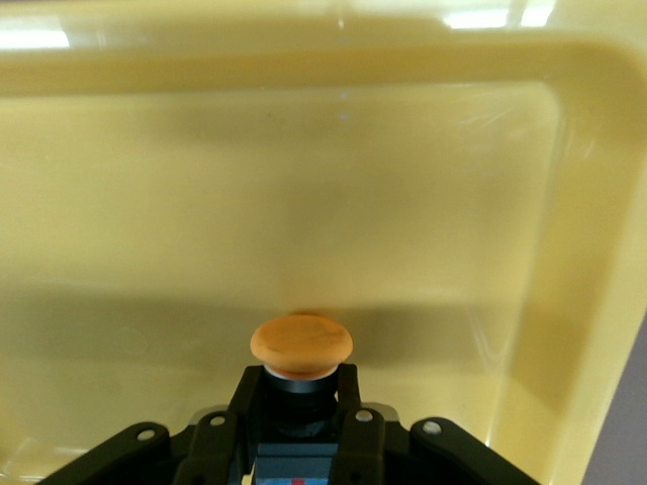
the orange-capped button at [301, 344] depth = 14 cm
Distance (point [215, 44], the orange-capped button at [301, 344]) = 10 cm
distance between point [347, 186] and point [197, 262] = 7 cm
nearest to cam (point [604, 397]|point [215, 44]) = point [215, 44]
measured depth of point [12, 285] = 17 cm
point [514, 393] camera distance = 17 cm
